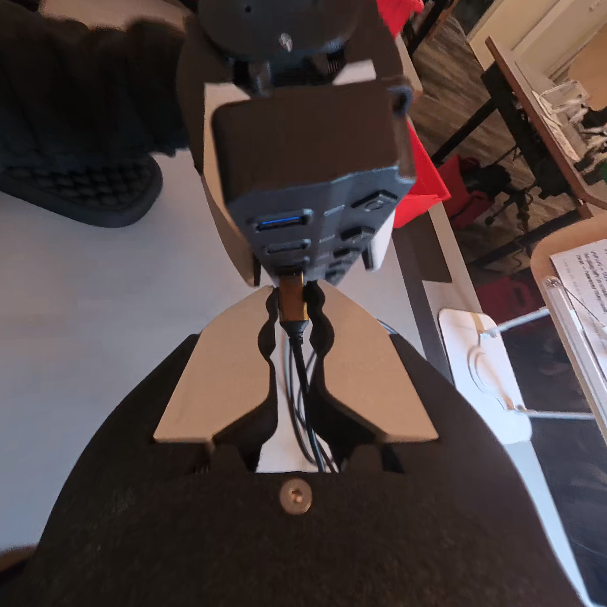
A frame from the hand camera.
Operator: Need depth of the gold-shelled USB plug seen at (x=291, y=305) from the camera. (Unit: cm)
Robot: The camera is 12.9 centimeters from the gold-shelled USB plug seen at (x=291, y=305).
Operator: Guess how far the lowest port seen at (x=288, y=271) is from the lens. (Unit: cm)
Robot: 12.4 centimeters or so.
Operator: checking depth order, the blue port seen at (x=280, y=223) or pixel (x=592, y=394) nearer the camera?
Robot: The blue port seen at (x=280, y=223) is closest.
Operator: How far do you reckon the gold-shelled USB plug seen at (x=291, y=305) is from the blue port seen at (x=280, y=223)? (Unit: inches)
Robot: I get 2.3 inches.
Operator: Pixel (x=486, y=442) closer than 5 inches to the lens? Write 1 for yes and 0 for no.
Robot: 1
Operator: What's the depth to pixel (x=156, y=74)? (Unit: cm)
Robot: Maybe 20.1 centimeters.
